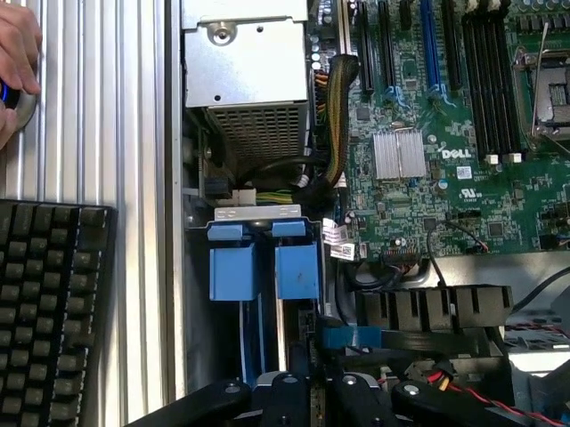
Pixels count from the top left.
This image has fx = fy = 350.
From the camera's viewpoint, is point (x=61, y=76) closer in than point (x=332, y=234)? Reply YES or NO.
NO
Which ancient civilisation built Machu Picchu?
Machu Picchu was built by the Inca in the 15th century, so it is not truly ancient.
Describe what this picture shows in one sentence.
An opened Dell computer with its green circuit board, cables and blue plastic parts exposed sits beside a black keyboard, with a gripper at the bottom edge and part of a person's hand at the upper left.
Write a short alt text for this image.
Open Dell computer beside a black keyboard
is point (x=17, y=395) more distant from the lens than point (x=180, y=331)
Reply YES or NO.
YES
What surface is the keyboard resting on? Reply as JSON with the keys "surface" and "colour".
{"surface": "ridged, metallic-looking surface", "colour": "silver-grey"}
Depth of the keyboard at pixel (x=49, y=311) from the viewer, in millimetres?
roughly 299 millimetres
